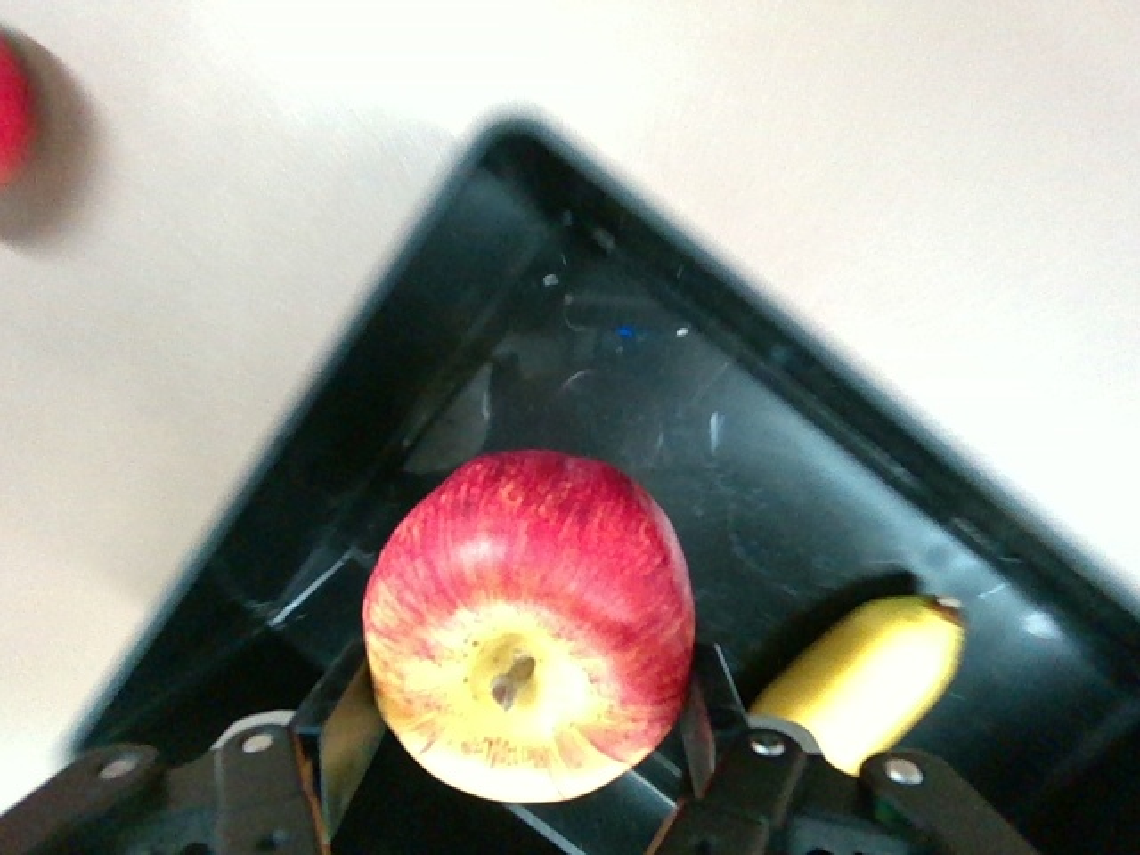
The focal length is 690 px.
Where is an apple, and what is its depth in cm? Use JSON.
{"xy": [531, 624], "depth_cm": 13.0}
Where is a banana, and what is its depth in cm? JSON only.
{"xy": [861, 686], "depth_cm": 24.1}
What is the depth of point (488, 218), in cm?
21.2
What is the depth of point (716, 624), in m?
0.28
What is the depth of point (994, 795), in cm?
28.2
